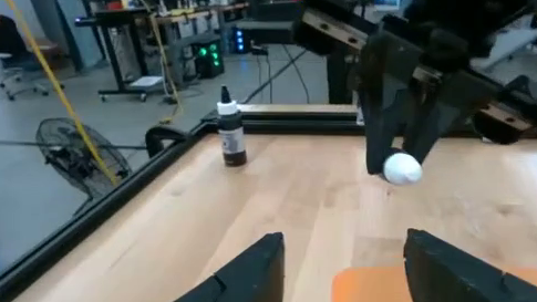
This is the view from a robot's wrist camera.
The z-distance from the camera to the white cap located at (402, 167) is 18.3 cm.
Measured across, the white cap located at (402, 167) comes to 1.9 cm.
